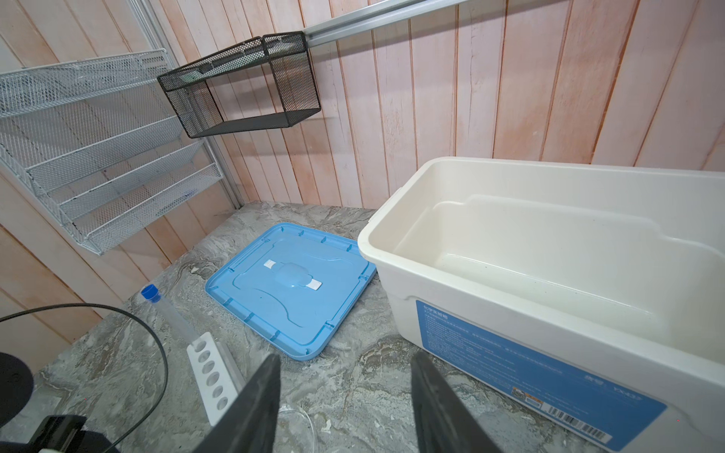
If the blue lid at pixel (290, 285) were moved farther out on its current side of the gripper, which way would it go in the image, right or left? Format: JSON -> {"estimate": "left"}
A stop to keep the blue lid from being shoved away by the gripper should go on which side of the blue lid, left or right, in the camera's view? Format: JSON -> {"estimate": "left"}
